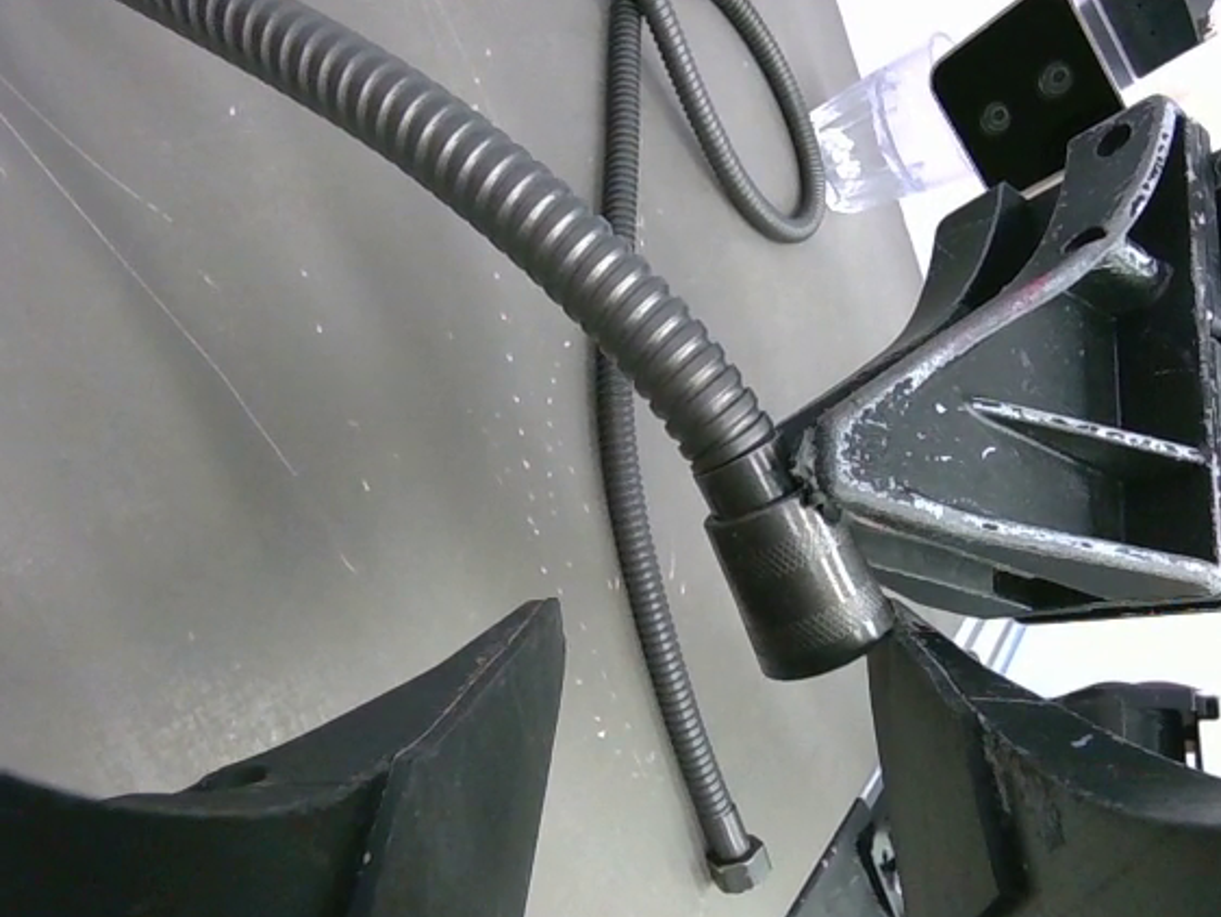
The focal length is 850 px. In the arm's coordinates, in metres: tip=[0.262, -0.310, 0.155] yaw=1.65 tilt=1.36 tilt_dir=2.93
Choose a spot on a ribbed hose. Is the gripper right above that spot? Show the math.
Ribbed hose: pixel (263, 31)
Going straight down, the gripper lands at: (314, 690)
Gap right in the picture ~ -0.085 m
Gap up in the picture ~ 0.071 m
Picture right, in the arm's axes = (cos(yaw), sin(yaw)) = (cos(1.65), sin(1.65)) = (-0.079, 0.997)
Picture up, in the arm's axes = (-sin(yaw), cos(yaw)) = (-0.997, -0.079)
Move = gap right * picture right + gap up * picture up = -0.085 * (-0.079, 0.997) + 0.071 * (-0.997, -0.079) = (-0.064, -0.090) m
Goal = tip + move = (0.262, -0.310) + (-0.064, -0.090) = (0.198, -0.400) m
Length of the move = sqrt((-0.064)**2 + (-0.090)**2) = 0.110 m
Lined up (within 0.02 m)? 0.110 >= 0.02, so no
